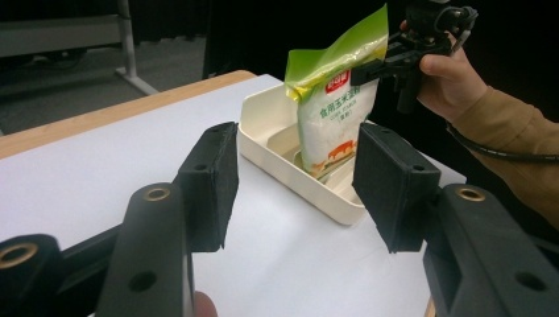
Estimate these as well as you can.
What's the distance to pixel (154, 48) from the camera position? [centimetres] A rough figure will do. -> Approximately 231 centimetres.
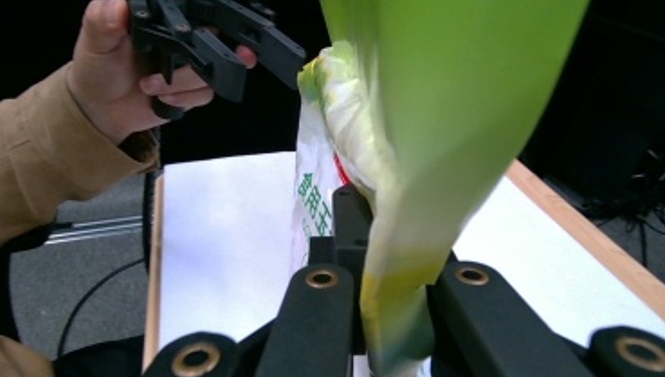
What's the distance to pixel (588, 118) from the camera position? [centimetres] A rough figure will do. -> Approximately 155 centimetres.
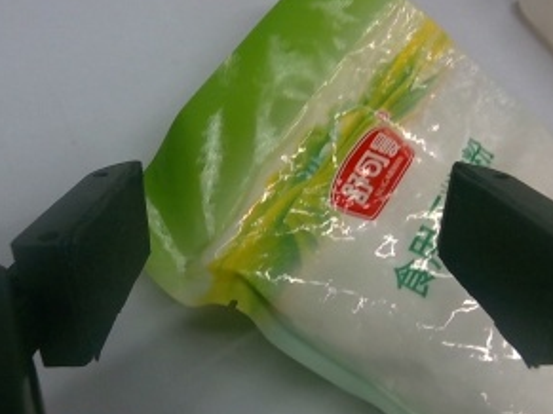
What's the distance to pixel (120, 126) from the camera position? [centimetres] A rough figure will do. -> Approximately 15 centimetres.
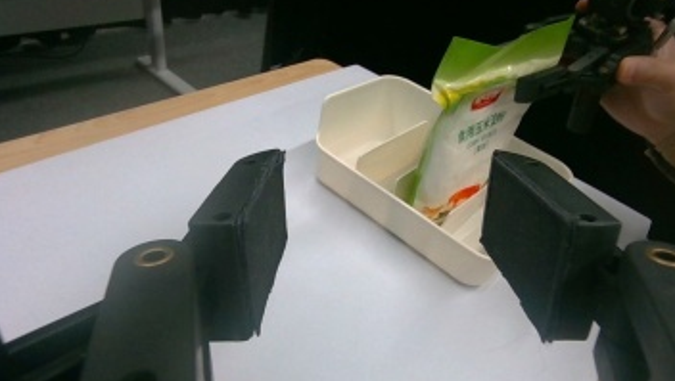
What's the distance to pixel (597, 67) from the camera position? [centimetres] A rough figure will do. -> Approximately 34 centimetres.
